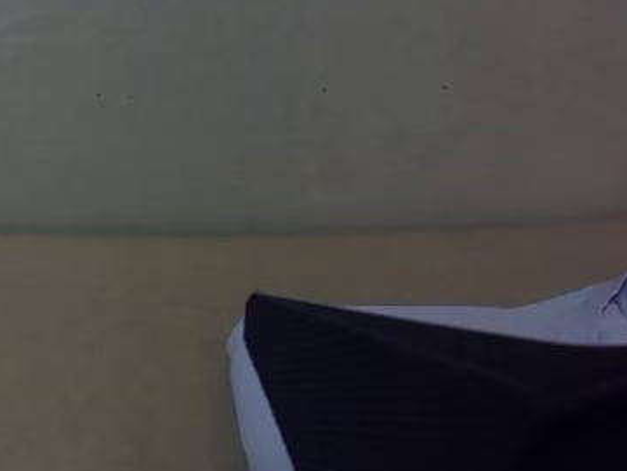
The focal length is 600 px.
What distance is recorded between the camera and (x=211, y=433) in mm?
293

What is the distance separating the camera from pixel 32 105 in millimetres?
500

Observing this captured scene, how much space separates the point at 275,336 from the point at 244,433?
21.0 centimetres

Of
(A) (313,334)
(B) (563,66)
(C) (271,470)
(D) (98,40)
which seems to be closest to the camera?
(A) (313,334)

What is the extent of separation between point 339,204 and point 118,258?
0.251 metres

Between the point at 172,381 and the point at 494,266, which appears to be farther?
the point at 494,266

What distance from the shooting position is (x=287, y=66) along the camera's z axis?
563mm

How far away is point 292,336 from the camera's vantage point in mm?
96

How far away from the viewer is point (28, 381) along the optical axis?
297 mm

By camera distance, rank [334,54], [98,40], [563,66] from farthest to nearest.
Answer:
[563,66] > [334,54] > [98,40]

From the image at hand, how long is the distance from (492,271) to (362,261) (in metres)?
0.125

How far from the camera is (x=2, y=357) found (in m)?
0.310

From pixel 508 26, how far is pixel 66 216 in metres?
0.517

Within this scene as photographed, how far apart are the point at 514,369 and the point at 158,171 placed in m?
0.530

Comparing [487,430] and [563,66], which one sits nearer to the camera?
[487,430]

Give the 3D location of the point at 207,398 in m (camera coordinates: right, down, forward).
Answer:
(-0.053, 0.090, 0.320)

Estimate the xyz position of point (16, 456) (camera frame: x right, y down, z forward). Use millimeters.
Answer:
(-127, 108, 242)

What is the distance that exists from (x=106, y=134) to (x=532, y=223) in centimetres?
51.3

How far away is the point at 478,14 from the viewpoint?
0.608 m

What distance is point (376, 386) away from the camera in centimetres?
7.8

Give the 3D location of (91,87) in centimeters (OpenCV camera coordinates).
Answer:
(-20.1, -13.6, 51.2)

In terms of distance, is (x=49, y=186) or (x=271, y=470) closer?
(x=271, y=470)

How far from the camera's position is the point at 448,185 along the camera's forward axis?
0.662m
